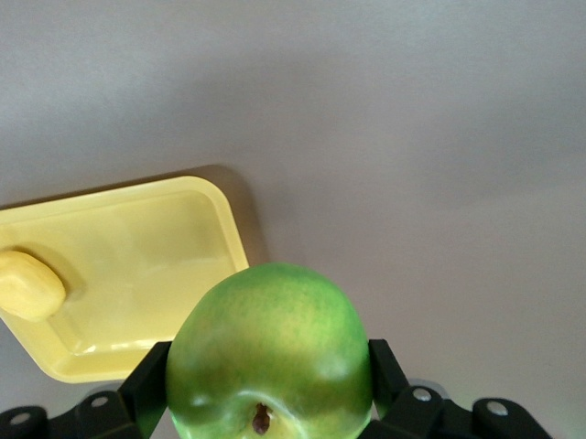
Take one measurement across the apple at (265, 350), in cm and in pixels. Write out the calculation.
Actual span: about 7.4 cm
Edge pixels: (169, 350), (367, 350)
Span in pixels = 367 - 169 = 198 px
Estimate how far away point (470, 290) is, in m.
0.408
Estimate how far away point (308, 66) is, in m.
0.309
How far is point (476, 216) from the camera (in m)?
0.364
